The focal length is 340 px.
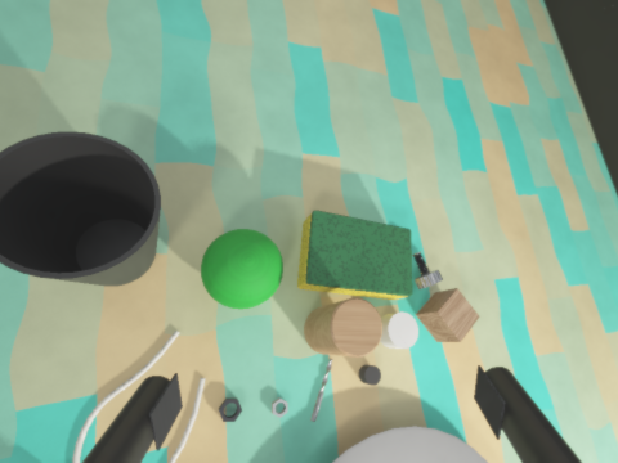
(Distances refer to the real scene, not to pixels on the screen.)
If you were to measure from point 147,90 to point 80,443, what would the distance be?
30.3 centimetres

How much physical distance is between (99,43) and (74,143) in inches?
7.95

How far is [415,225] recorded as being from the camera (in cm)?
39.7

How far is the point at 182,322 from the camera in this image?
0.972 ft

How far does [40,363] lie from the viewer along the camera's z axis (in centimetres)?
26.3

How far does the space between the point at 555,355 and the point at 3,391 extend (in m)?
0.55

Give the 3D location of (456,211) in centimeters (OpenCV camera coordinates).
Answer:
(19.3, -2.6, 42.3)

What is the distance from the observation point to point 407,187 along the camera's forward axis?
411mm

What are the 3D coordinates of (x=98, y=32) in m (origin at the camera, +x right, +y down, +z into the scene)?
(-0.204, -0.195, 0.351)

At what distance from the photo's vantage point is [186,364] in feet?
0.94

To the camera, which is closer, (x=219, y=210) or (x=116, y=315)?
(x=116, y=315)

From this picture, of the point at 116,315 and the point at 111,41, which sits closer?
the point at 116,315

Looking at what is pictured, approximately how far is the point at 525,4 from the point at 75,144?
31.90 inches

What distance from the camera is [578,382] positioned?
1.318 ft

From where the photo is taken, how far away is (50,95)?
0.32 metres

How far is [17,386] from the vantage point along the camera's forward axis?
0.26 m
